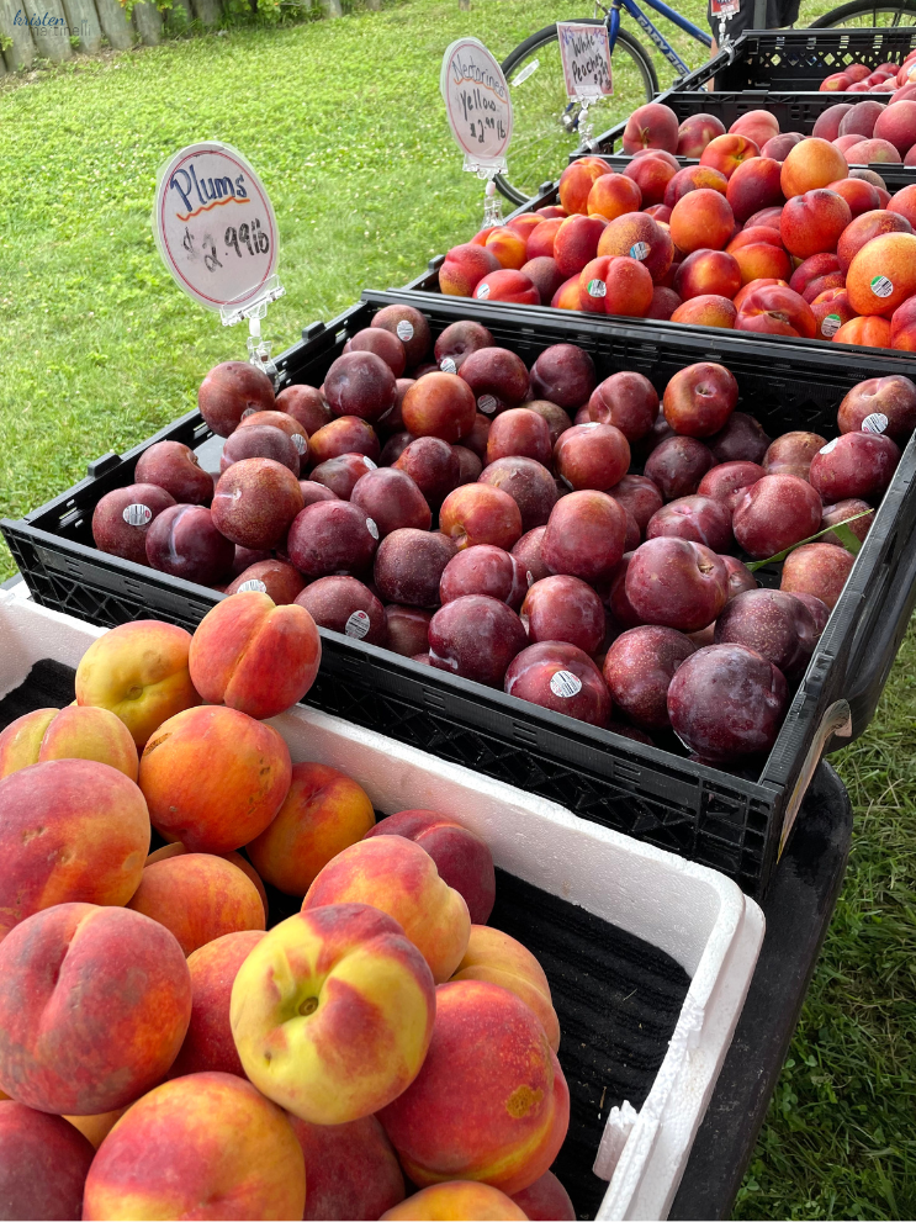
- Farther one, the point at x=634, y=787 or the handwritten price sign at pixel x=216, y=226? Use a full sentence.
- Checking the point at x=634, y=787 against the handwritten price sign at pixel x=216, y=226, the farther from the camera turns out to be the handwritten price sign at pixel x=216, y=226.
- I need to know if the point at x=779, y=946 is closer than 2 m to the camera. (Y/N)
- Y
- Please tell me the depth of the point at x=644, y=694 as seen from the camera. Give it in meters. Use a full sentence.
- The range from the camera to the point at x=644, y=694 is 1.030 m.
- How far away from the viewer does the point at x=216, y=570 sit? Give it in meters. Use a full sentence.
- Seen from the camera, the point at x=216, y=570 lies at a depth of 1.135 m.
